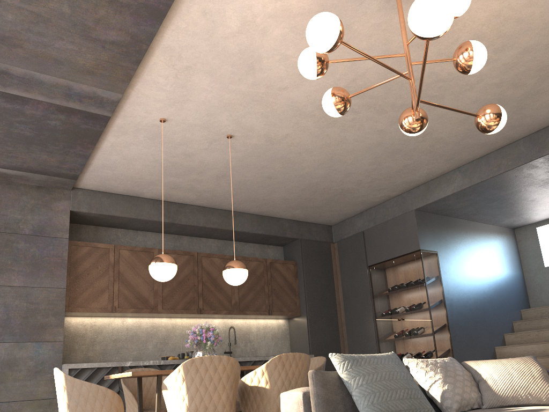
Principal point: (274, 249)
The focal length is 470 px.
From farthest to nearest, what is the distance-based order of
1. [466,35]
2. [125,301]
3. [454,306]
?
[454,306]
[125,301]
[466,35]

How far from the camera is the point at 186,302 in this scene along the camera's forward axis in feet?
20.8

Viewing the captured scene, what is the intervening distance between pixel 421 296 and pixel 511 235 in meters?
2.52

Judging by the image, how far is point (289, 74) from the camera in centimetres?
389

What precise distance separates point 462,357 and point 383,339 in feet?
3.52

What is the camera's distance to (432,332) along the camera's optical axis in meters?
6.06

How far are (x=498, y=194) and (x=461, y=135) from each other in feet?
4.66

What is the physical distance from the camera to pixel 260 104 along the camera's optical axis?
4.29 metres

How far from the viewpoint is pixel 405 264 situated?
654 centimetres

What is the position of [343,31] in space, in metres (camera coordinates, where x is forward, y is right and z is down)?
(2.34, 0.34, -1.08)

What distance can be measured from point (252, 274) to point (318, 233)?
141 cm

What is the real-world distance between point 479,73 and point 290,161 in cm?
216

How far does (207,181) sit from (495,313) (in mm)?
4522

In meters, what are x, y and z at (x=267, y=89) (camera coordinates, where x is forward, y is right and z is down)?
(4.07, -0.06, -1.38)

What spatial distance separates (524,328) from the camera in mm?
6910

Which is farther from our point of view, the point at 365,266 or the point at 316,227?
the point at 316,227

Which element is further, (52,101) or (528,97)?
(528,97)

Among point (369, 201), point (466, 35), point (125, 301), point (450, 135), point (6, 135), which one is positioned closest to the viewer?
point (466, 35)

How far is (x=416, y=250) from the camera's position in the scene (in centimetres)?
639

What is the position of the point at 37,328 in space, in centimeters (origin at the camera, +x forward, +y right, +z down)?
(516, -258, 86)

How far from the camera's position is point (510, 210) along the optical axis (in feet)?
22.2

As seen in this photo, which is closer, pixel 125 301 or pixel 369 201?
pixel 125 301

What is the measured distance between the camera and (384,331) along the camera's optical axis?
266 inches
